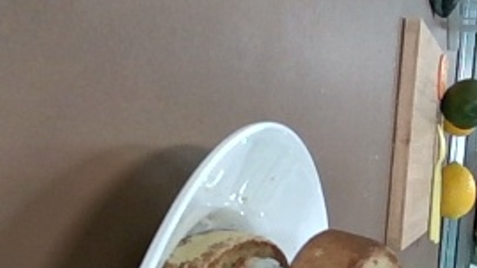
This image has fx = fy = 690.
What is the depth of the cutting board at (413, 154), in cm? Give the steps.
Actual span ~ 23.5 cm
Edge pixels: (406, 245), (424, 23)
Apparent span = sqrt((424 - 406)**2 + (245 - 23)**2) = 223 px
Depth = focal length * actual span / apparent span = 690 * 23.5 / 223 = 72.7 cm
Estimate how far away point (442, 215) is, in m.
1.01
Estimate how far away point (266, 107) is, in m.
0.33
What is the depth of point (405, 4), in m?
0.69
